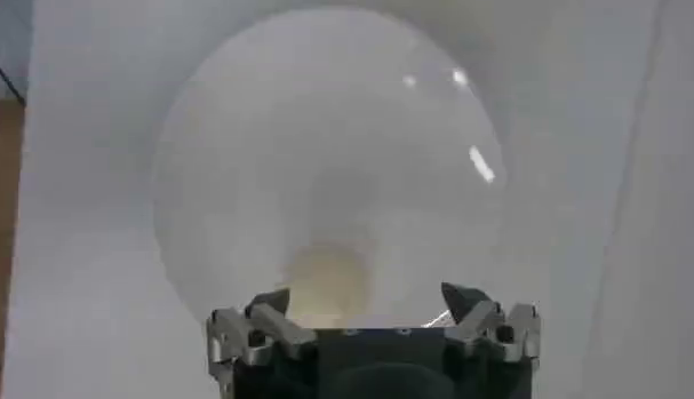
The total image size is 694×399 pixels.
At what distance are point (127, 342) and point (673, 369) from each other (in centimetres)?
57.4

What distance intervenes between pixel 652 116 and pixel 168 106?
1.653ft

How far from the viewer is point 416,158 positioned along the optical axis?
1.168ft

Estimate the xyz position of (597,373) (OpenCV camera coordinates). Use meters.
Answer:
(0.303, 0.210, 0.445)

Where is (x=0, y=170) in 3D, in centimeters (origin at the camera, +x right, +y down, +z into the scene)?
(-75.2, -6.2, 82.6)

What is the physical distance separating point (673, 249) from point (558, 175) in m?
0.15

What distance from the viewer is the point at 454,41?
14.18 inches

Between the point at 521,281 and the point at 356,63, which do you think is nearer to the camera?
the point at 356,63

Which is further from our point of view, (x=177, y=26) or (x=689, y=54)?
(x=689, y=54)

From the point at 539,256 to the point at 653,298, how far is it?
0.14 m

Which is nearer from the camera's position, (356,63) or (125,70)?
(125,70)

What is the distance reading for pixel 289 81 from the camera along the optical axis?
31.3cm

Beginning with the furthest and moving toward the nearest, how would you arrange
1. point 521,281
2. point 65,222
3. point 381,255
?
1. point 521,281
2. point 381,255
3. point 65,222

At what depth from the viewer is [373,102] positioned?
13.26 inches

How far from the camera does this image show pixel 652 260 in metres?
0.41

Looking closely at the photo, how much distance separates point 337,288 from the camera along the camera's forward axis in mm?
344

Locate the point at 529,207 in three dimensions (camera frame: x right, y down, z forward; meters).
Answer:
(0.198, 0.009, 0.406)

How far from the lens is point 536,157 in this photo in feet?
1.32

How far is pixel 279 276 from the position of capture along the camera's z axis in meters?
0.33

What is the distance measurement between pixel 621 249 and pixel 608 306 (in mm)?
69

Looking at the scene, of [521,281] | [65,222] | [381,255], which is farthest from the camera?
[521,281]

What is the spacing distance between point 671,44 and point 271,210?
18.67 inches

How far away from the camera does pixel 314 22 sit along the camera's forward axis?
31.0 cm
